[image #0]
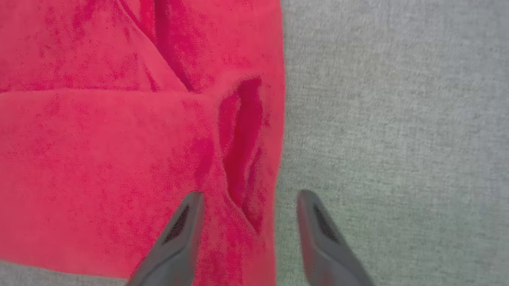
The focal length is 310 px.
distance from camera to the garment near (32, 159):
5.9 inches.
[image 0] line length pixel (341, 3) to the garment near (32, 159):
7.1 inches.
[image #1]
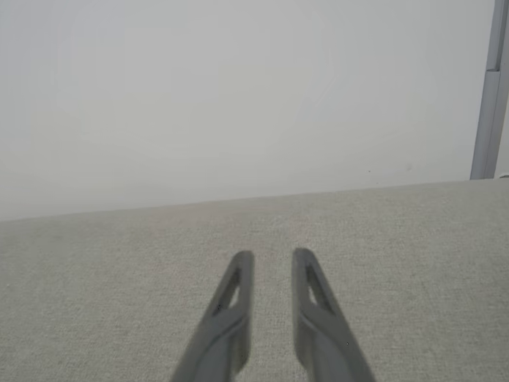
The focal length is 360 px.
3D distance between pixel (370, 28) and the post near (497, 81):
8.5 inches.
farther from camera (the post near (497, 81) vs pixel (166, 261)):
The post near (497, 81).
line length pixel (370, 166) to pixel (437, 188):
8.1 inches.
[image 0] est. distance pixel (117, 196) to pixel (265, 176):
2.9 inches.
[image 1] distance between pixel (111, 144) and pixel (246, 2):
12.7 inches.
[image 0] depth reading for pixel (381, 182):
6.0 inches.
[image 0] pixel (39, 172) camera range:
5.9 inches.
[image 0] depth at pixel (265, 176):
5.9 inches.
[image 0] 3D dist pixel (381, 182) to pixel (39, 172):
6.7 inches.
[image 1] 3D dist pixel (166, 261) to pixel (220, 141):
12.0 inches.
